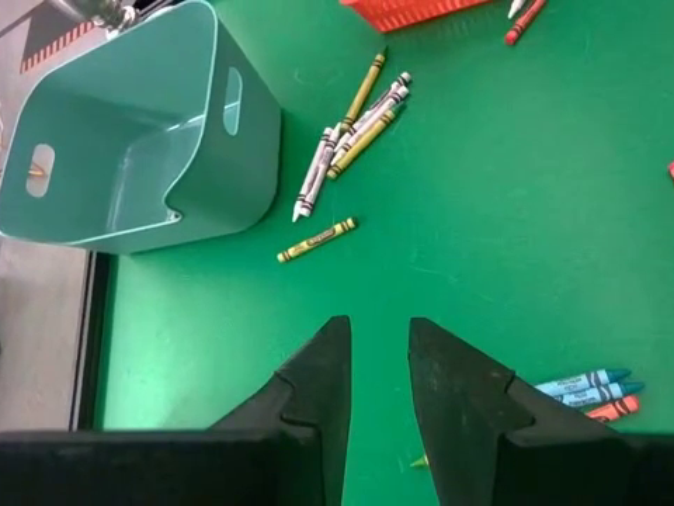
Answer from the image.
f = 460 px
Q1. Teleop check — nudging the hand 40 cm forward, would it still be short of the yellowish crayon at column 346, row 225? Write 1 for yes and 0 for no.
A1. 0

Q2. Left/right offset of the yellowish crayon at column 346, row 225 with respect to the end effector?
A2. 0.6 cm left

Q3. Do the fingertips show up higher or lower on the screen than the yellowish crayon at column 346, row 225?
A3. lower

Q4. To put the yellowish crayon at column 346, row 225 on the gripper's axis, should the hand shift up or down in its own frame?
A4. down

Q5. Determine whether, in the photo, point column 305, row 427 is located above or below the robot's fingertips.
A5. below

